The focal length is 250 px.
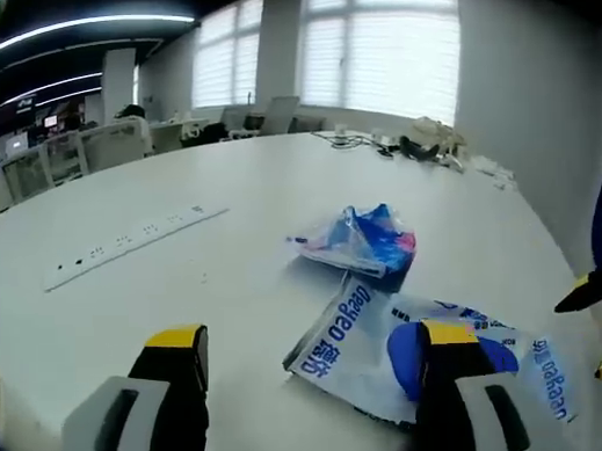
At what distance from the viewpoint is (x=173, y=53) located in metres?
3.696

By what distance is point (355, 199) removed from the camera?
0.431 meters

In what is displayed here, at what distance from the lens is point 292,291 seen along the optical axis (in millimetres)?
216

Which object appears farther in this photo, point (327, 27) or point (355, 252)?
point (327, 27)

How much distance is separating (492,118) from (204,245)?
7.248 feet

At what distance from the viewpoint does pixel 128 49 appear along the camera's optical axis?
10.858ft

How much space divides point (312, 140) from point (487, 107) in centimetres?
162.1

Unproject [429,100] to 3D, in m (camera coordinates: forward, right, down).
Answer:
(1.735, 1.126, -1.097)

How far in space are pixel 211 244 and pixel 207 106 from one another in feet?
13.683

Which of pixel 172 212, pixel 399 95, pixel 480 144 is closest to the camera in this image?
pixel 172 212

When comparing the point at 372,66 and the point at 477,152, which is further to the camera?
the point at 372,66

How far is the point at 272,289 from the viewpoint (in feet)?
0.711

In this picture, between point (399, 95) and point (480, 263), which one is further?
point (399, 95)

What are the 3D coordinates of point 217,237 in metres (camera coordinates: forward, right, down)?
(0.292, -0.104, 0.015)

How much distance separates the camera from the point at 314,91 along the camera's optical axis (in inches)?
93.35

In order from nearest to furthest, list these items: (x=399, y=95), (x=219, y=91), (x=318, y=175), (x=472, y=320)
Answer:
(x=472, y=320)
(x=318, y=175)
(x=399, y=95)
(x=219, y=91)

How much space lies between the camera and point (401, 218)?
1.216 feet

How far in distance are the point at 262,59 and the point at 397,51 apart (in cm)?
172.2

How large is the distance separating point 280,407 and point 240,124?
110.76 inches

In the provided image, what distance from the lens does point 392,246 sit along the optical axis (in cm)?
26.6

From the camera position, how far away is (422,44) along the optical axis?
5.041ft

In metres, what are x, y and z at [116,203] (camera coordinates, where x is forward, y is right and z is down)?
(0.369, -0.351, -0.041)

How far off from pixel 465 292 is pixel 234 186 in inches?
16.54
